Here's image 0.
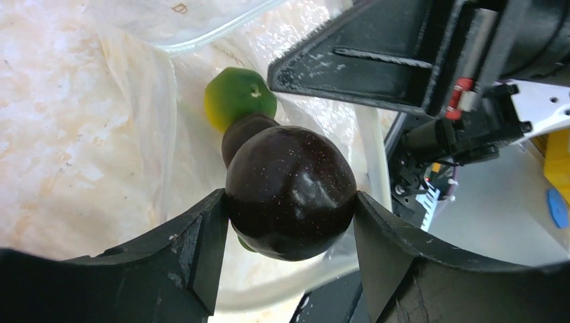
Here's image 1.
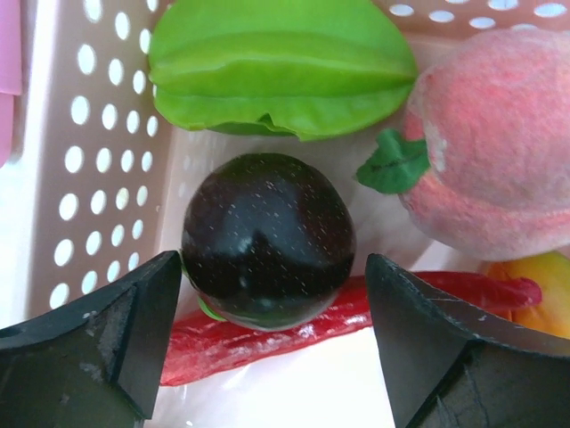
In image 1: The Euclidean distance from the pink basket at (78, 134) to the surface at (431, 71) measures 11 cm.
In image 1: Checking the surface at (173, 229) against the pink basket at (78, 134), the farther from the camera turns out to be the surface at (173, 229).
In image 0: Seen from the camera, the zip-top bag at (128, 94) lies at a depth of 29 cm.
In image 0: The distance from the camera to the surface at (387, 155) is 43 cm.
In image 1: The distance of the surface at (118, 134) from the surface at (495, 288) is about 14 cm.
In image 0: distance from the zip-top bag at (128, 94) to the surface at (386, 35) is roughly 26 cm
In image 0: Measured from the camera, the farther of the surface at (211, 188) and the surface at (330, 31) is the surface at (211, 188).
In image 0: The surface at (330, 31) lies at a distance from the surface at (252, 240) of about 10 cm.
